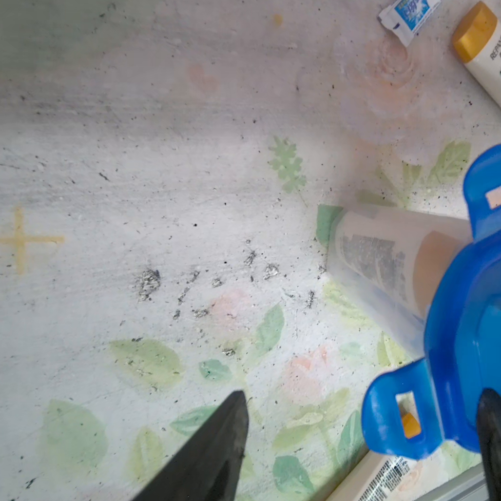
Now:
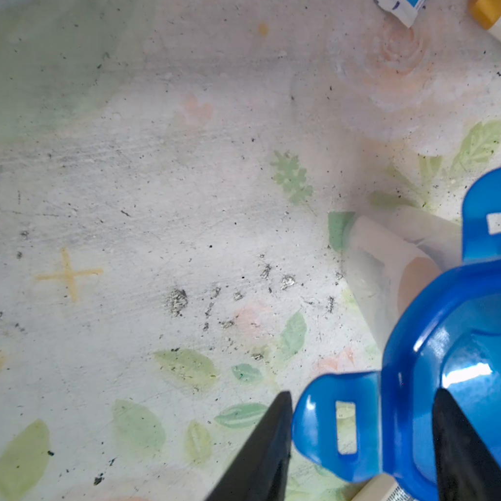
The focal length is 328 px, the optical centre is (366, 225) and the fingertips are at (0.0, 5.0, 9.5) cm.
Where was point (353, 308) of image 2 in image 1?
[331, 304]
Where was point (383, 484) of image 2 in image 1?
[357, 483]
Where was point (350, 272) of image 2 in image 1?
[333, 267]
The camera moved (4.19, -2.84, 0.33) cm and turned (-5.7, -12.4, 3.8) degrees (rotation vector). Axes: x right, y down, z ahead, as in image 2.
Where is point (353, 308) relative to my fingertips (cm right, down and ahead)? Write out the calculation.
Match in image 1: (331, 304)
Lens distortion: small
Without the rotation = (331, 304) rotated by (5.7, 12.4, -3.8) degrees = (406, 270)
Shift in x = 406 - 353 = 53 px
Pixels from centre = 406 - 366 = 40 px
Depth = (focal length * move right - pixels from centre * move ahead) / shift = (328 * 4.19 - 40 * 0.33) / 53 = (1374.32 - 13.2) / 53 = 1361.12 / 53 = 25.7 cm
Right of the camera: about -1.1 cm
Down from the camera: about 6.1 cm
Offset = (right, down, depth) - fingertips = (-1.1, 6.1, 25.7) - (0.0, 5.0, 9.5) = (-1.1, 1.1, 16.2) cm
Would the fingertips close on that exact spot? no
